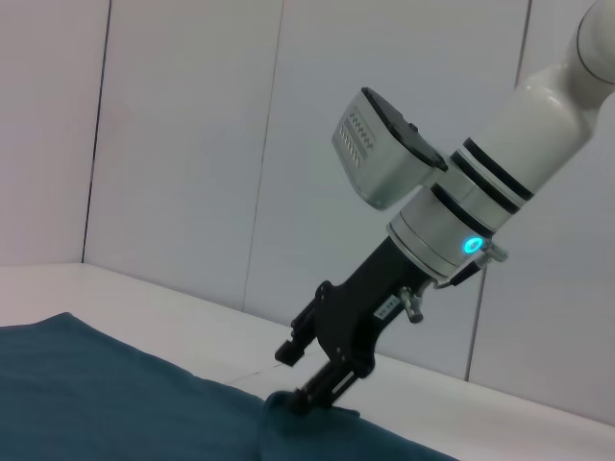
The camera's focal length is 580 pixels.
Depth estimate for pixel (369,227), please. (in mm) 881
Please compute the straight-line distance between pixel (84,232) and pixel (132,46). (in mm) 374
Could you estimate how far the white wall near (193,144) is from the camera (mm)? 1047
